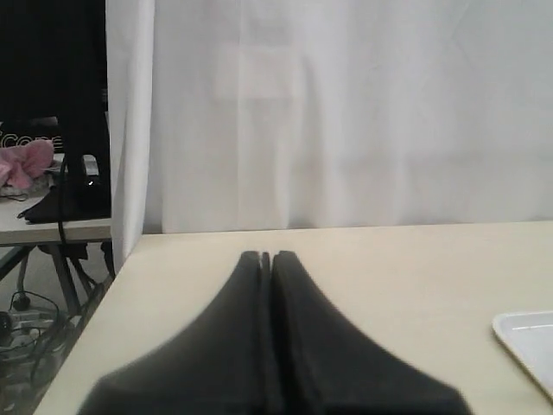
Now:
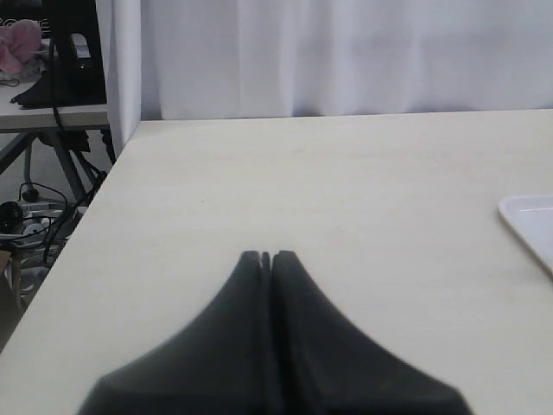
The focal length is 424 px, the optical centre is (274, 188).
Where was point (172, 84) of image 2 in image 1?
[174, 200]
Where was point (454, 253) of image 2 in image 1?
[453, 376]
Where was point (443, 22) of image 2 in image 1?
[424, 145]
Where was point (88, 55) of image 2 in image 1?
[97, 173]
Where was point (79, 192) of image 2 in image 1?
[73, 302]
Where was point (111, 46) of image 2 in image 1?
[119, 167]
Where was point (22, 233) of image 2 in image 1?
[9, 346]
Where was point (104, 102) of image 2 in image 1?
[109, 216]
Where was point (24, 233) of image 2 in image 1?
[11, 346]
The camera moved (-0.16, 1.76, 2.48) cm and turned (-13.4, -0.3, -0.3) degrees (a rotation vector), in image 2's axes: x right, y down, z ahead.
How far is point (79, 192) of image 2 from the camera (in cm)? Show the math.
In image 1: (73, 302)
Lens distortion: small
Without the rotation = (73, 302) rotated by (13.4, 0.3, 0.3) degrees = (82, 199)
Disparity in y = 199 − 192 = 7 px, too small to triangulate
Depth ≈ 113.8 cm
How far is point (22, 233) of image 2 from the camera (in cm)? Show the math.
In image 1: (9, 346)
Lens distortion: small
Without the rotation = (9, 346) rotated by (13.4, 0.3, 0.3) degrees = (26, 239)
Disparity in y = 239 − 233 = 6 px, too small to triangulate
Depth ≈ 145.5 cm
